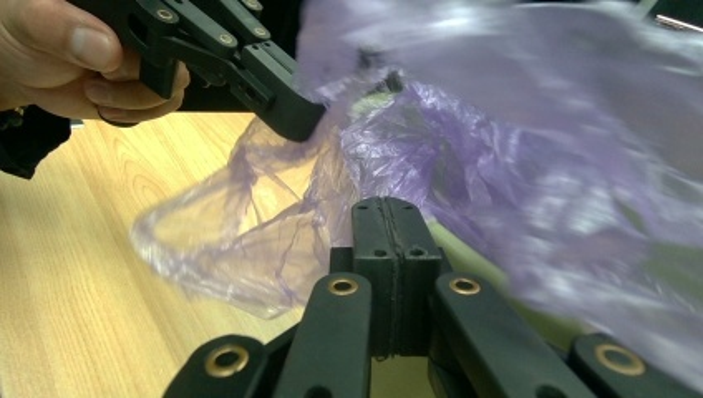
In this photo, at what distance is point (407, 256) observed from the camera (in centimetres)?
7.5

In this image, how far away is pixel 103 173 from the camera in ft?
1.22

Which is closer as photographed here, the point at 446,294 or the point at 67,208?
the point at 446,294

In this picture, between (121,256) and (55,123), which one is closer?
(55,123)

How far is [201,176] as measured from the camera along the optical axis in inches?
16.67

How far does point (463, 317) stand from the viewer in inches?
2.34

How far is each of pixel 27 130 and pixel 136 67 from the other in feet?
0.41

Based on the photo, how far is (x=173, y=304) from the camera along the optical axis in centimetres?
28.1

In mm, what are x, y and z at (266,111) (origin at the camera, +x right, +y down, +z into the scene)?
(-35, -36, 150)

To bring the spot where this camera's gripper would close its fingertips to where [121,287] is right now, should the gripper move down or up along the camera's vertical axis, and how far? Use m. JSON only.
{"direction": "down", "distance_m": 0.062}

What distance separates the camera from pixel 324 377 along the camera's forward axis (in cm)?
4.7

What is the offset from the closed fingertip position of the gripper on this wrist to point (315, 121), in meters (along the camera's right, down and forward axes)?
(-0.022, -0.037, 0.029)

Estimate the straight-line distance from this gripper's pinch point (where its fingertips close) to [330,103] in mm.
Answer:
51

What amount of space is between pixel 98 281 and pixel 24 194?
0.12m

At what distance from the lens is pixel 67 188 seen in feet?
1.11

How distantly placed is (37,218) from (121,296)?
110mm

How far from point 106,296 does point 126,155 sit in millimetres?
201

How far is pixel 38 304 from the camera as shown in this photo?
0.806ft

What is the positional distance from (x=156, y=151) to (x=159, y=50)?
322 mm

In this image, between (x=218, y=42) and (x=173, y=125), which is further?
(x=173, y=125)

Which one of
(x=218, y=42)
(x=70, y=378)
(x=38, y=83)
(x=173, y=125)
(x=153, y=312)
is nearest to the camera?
(x=218, y=42)

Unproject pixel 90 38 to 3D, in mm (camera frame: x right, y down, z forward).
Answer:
(-108, -67, 149)

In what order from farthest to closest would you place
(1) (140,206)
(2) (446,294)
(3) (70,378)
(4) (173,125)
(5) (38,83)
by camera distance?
1. (4) (173,125)
2. (1) (140,206)
3. (3) (70,378)
4. (5) (38,83)
5. (2) (446,294)

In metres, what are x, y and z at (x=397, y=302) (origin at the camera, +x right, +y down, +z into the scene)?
(0.010, 0.022, 0.077)

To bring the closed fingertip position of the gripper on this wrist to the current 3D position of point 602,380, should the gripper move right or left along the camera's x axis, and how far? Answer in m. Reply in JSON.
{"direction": "right", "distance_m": 0.025}

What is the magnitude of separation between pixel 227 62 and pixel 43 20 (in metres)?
0.08

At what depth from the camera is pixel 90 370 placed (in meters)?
0.23
